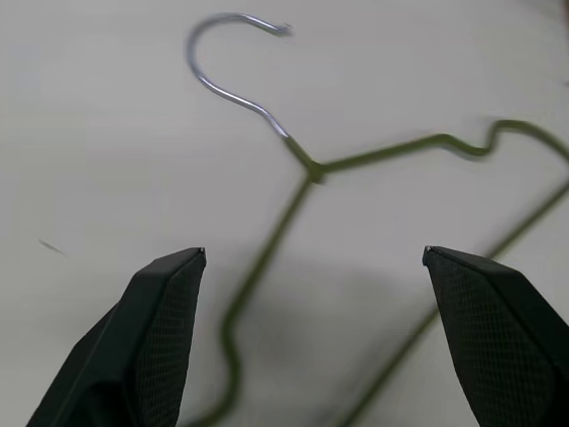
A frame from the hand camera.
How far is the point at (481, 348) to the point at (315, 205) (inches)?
3.5 in

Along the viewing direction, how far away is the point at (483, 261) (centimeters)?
8.4 cm

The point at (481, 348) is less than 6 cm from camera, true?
No

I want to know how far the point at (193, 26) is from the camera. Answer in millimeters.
180 mm

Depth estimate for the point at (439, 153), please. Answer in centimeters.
18.9 cm

